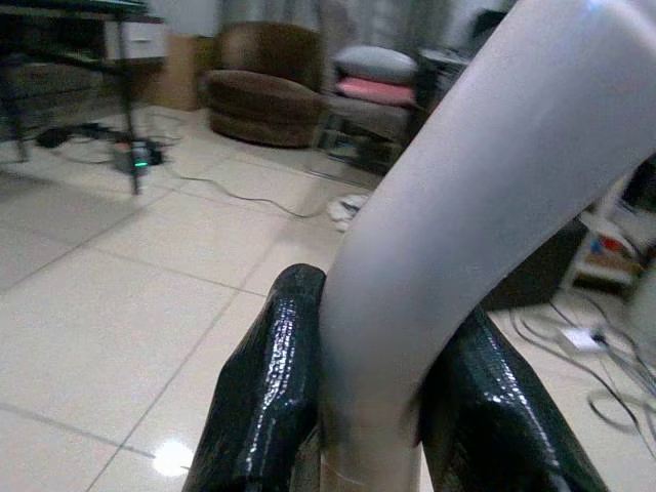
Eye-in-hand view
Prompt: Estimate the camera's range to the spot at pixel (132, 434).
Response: roughly 767 mm

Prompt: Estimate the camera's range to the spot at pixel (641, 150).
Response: roughly 64 mm

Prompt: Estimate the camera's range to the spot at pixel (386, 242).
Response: roughly 62 mm

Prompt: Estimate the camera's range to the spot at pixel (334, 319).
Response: roughly 68 mm

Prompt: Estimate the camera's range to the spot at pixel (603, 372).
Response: roughly 1092 mm

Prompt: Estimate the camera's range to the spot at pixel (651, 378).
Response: roughly 1102 mm

